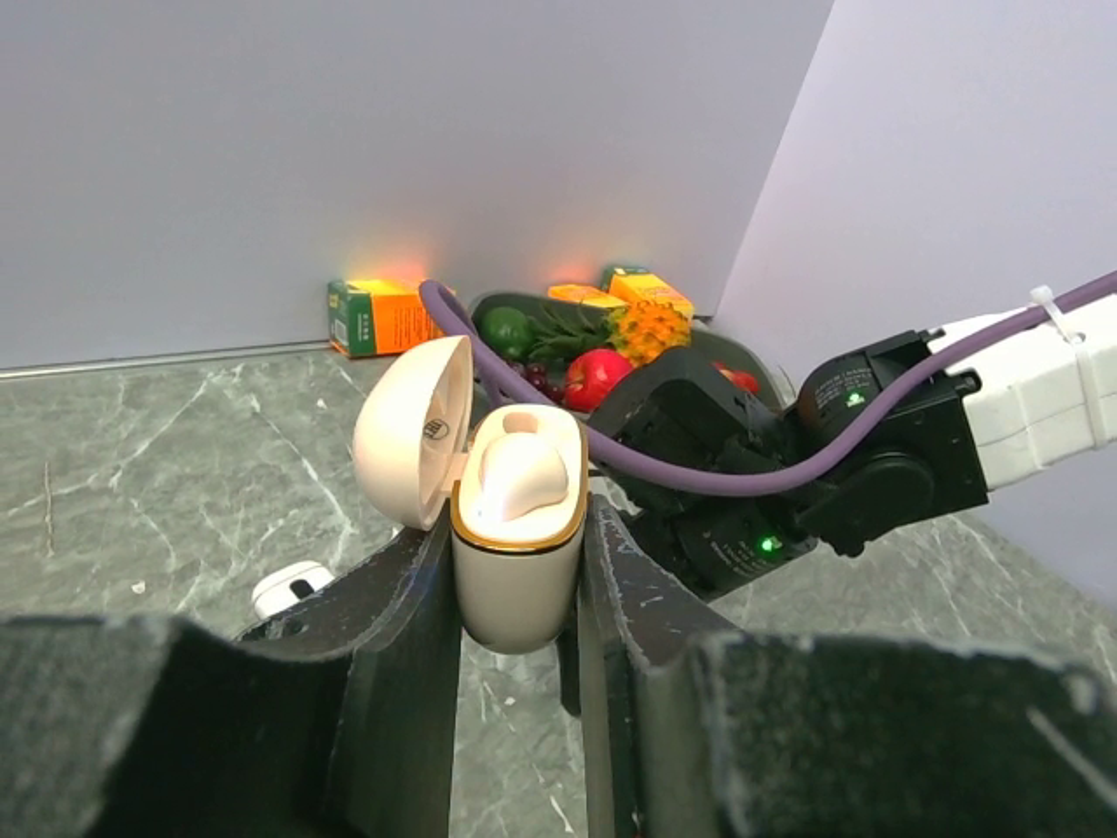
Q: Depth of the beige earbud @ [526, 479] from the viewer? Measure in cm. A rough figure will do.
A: 11 cm.
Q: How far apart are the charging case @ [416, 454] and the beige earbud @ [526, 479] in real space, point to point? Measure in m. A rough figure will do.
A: 0.02 m.
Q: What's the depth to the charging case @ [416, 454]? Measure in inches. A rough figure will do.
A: 4 in.
